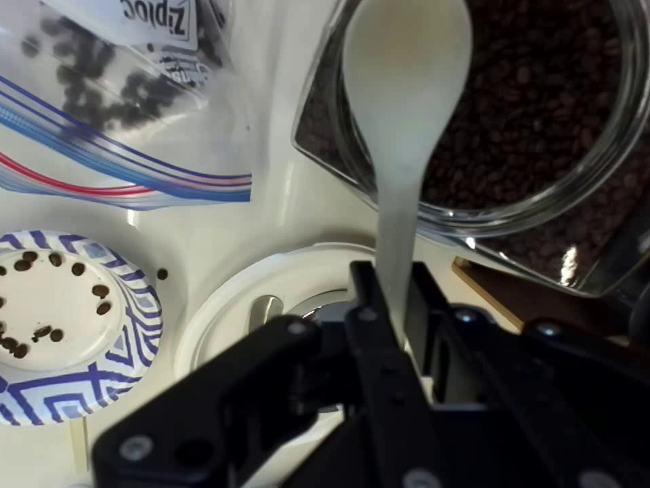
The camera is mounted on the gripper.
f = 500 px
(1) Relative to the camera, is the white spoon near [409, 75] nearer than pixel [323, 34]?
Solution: Yes.
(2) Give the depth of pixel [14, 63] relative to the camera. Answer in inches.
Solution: 8.0 inches.
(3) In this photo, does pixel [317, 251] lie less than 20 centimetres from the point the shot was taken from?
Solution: No.
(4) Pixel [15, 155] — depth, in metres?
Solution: 0.223 metres.
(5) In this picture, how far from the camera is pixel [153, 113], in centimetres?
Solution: 30.6 centimetres.
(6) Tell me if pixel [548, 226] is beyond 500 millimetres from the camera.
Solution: No.
